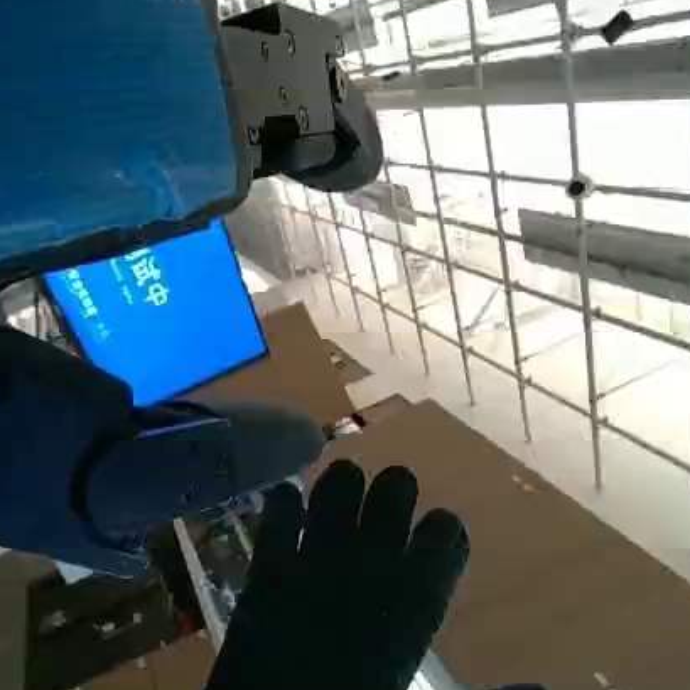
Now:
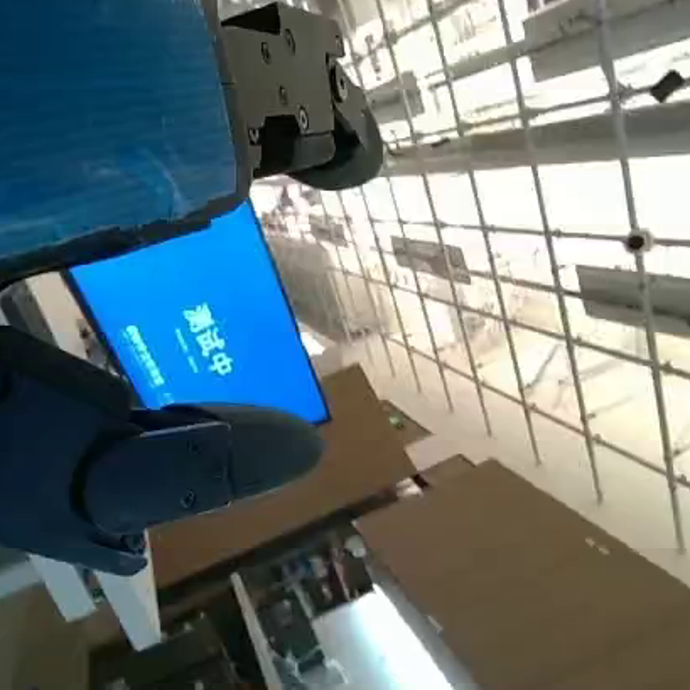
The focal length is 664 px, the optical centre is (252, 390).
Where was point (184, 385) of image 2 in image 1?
[117, 315]
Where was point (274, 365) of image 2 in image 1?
[212, 298]
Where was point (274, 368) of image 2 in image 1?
[212, 301]
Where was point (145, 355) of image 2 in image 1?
[77, 284]
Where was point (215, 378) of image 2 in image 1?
[149, 308]
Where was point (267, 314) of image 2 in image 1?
[205, 245]
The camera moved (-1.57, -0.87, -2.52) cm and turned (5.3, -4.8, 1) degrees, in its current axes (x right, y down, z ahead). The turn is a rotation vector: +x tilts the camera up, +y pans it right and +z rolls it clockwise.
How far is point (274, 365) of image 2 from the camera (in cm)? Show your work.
In image 1: (212, 298)
Lens distortion: small
Corrected for the turn = (212, 298) rotated by (-5.3, 4.8, -1) degrees = (267, 360)
Parallax in x = 267 − 274 = -7 px, too small to triangulate
Depth by eye ≈ 140.5 cm
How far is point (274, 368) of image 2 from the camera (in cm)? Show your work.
In image 1: (212, 301)
Lens distortion: small
Corrected for the turn = (212, 301) rotated by (-5.3, 4.8, -1) degrees = (267, 363)
Parallax in x = 267 − 274 = -7 px, too small to triangulate
Depth by eye ≈ 140.7 cm
